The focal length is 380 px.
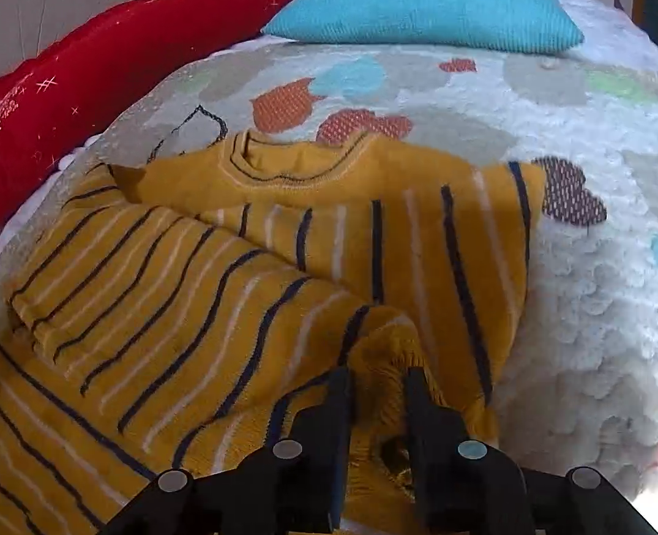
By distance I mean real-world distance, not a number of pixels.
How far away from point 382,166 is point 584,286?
0.149 metres

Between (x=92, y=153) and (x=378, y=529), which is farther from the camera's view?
(x=92, y=153)

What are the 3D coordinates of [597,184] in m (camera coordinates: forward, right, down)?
(0.214, 0.189, -0.062)

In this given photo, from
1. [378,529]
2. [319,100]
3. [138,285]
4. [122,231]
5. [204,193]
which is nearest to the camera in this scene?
[378,529]

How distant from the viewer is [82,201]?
11.29 inches

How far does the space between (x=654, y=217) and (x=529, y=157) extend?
0.107 metres

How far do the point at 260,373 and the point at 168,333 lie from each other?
71 mm

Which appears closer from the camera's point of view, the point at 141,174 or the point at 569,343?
the point at 569,343

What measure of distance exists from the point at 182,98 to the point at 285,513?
21.63 inches

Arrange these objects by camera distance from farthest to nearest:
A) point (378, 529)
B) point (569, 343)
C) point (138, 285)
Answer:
1. point (138, 285)
2. point (569, 343)
3. point (378, 529)

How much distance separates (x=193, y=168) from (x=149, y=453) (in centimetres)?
24.6

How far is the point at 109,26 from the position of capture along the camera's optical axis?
1.626 feet

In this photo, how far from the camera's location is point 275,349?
0.170 meters

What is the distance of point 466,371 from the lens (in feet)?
0.481

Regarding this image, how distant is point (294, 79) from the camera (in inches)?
16.62

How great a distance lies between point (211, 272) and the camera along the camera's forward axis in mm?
214

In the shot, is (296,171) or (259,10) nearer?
(296,171)

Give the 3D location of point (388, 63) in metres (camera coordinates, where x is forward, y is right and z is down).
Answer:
(0.392, 0.064, -0.239)

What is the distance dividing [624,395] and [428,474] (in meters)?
0.127

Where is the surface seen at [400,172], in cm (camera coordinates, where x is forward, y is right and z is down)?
(23.7, 4.6, -6.2)

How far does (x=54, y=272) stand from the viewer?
25.2 cm

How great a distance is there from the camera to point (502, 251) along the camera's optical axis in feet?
0.567

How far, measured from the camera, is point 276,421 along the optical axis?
0.144 metres
